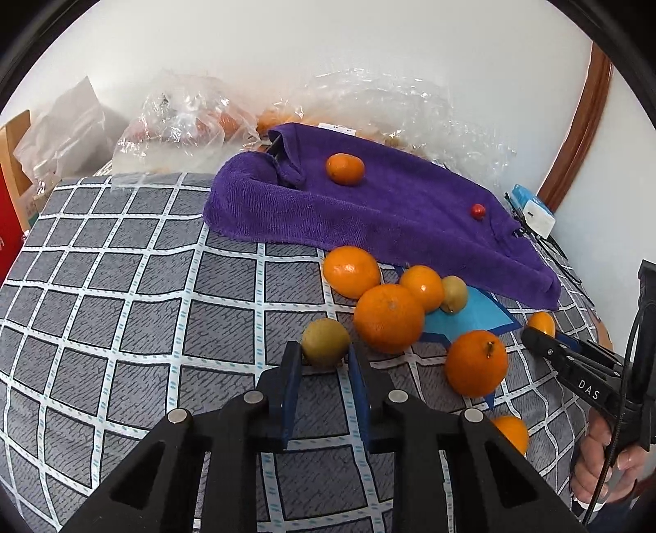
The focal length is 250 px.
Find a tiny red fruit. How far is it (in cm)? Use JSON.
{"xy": [477, 210], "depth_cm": 29.2}
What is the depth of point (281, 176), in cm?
20.2
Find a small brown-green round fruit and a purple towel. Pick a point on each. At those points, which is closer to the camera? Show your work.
Small brown-green round fruit: at (324, 341), depth ≈ 11.6 cm
Purple towel: at (372, 221), depth ≈ 16.5 cm
Compare the depths: 11.6 < 16.5
Closer to the camera: small brown-green round fruit
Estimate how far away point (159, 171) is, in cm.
19.2
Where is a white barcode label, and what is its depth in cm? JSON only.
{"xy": [322, 124], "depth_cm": 32.2}
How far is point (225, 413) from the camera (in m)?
0.07
